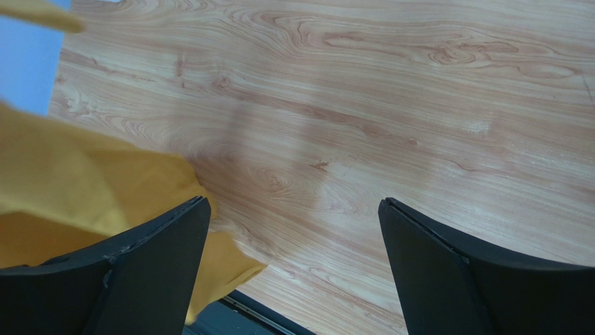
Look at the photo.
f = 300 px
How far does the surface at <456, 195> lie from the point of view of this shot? 12.5 inches
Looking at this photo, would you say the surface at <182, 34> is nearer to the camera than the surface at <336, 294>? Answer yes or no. no
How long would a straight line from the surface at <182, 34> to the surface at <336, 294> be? 17.5 inches
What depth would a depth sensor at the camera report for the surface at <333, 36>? 14.8 inches
